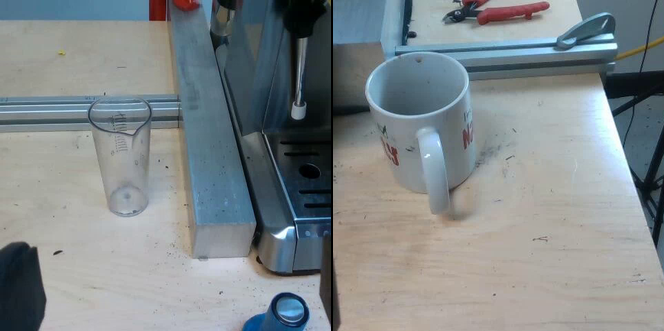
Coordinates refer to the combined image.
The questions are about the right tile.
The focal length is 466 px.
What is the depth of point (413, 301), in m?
0.357
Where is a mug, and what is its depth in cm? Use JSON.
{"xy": [419, 121], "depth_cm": 35.8}
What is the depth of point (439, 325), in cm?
34.3
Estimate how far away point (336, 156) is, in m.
0.461
